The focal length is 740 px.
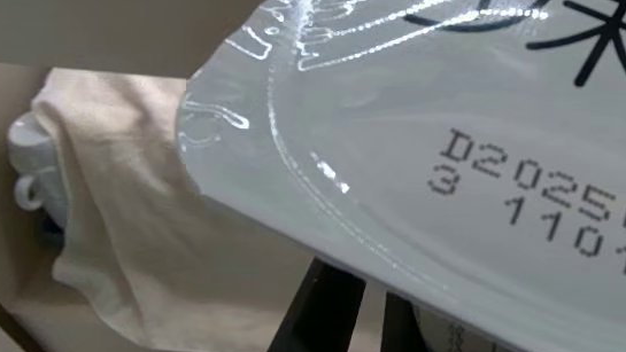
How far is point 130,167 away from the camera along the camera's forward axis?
2.725 feet

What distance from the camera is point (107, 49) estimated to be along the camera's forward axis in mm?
514

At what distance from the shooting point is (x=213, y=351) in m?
0.849

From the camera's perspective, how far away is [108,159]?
0.831 meters

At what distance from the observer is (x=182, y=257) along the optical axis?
2.836 ft

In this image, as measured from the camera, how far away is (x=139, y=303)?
881 millimetres

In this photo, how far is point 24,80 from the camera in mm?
891

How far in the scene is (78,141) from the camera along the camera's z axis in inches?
32.81
